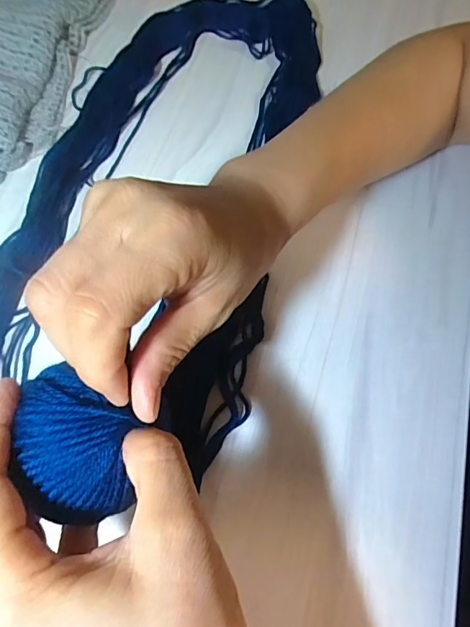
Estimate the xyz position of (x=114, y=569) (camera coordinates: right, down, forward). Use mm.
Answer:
(-35, 77, 129)

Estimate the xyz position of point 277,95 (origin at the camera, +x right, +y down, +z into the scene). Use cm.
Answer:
(3.8, -18.2, 36.3)

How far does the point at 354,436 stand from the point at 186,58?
1.230ft

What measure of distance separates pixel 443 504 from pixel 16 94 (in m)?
0.432

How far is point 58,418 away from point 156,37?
40.0 centimetres

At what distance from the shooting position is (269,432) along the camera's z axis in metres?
0.246

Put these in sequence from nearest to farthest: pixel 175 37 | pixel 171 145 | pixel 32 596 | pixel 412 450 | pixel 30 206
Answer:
pixel 32 596
pixel 412 450
pixel 30 206
pixel 171 145
pixel 175 37

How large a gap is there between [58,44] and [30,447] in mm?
398

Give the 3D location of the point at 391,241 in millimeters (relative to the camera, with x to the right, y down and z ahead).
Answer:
(113, -51, 298)

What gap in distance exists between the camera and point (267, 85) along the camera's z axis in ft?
1.212

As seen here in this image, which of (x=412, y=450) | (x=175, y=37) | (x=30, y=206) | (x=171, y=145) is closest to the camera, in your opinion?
(x=412, y=450)

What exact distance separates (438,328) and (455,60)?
16.9cm

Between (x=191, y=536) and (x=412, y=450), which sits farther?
(x=412, y=450)

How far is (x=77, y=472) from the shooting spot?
150 mm

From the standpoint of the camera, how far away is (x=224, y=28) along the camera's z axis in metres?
0.421

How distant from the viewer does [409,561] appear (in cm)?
20.8

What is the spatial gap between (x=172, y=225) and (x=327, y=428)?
16.0 cm

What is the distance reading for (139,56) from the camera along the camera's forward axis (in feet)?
1.354

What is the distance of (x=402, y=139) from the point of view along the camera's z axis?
0.268 metres

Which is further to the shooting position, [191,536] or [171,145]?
[171,145]

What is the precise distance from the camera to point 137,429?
0.155m

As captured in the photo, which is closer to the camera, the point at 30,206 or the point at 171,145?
the point at 30,206

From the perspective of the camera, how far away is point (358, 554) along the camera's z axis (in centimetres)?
21.2
